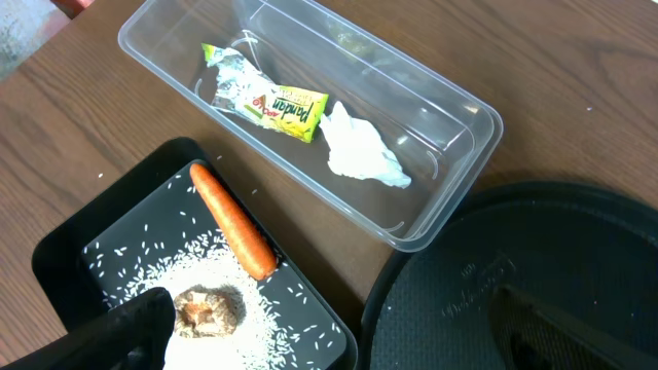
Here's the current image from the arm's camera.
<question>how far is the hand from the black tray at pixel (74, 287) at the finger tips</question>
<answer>0.345 meters</answer>
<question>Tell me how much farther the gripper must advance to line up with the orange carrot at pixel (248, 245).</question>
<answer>0.180 meters</answer>
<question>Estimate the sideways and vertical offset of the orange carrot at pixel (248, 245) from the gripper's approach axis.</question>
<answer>0.076 meters to the left / 0.112 meters down</answer>
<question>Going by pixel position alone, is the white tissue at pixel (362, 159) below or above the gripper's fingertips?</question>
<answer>above</answer>
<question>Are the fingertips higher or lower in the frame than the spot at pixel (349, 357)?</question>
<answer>higher</answer>
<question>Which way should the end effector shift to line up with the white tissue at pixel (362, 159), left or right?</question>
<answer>right</answer>
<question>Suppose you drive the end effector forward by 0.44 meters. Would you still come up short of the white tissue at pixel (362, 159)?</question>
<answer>no</answer>
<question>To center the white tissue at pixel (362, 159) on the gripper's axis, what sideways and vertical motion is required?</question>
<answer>0.029 meters to the right / 0.044 meters down</answer>
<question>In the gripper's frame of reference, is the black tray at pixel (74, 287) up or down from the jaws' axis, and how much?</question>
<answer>0.160 meters down</answer>
